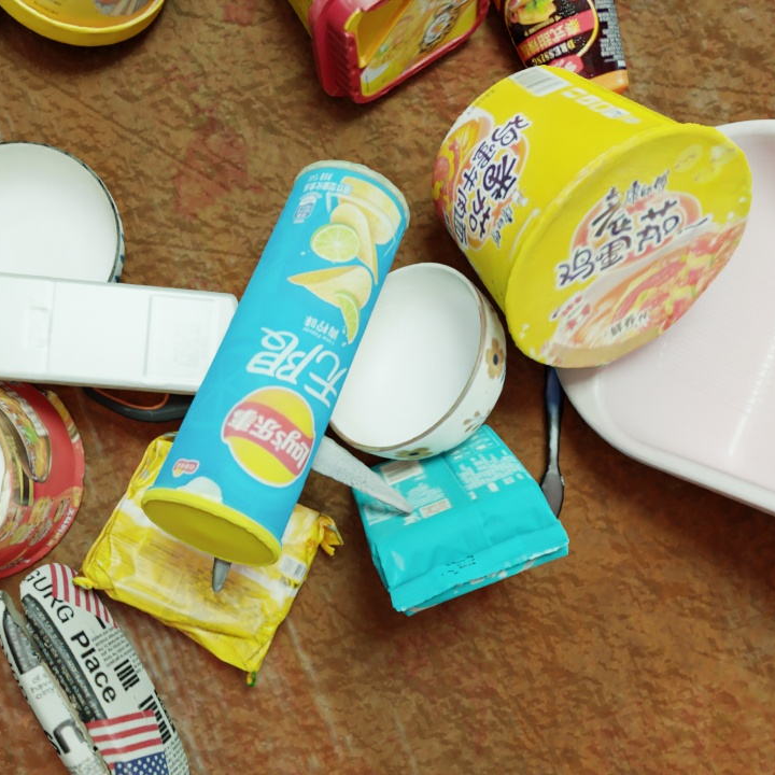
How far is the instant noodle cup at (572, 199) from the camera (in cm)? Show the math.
Edge pixels: (431, 195), (750, 195)
Actual size across the line of sight: about 16.9 cm
Size in pixels = 750 - 431 = 319 px
Focal length: about 990 px
Depth = focal length * actual size / size in pixels = 990 * 16.9 / 319 = 52.4 cm
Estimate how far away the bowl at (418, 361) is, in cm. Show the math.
Edge pixels: (451, 267), (376, 456)
Actual size across the line of sight: about 11.7 cm
Size in pixels = sqrt((451 - 376)^2 + (456 - 267)^2) = 203 px
Depth = focal length * actual size / size in pixels = 990 * 11.7 / 203 = 57.1 cm
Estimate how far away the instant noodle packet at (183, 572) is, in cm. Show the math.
Edge pixels: (118, 502), (293, 603)
Actual size across the line of sight: about 12.0 cm
Size in pixels = sqrt((293 - 118)^2 + (603 - 502)^2) = 202 px
Depth = focal length * actual size / size in pixels = 990 * 12.0 / 202 = 58.8 cm
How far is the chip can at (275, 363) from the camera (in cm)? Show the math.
Edge pixels: (380, 174), (198, 550)
Actual size across the line of sight: about 21.6 cm
Size in pixels = sqrt((380 - 198)^2 + (550 - 174)^2) = 418 px
Depth = focal length * actual size / size in pixels = 990 * 21.6 / 418 = 51.2 cm
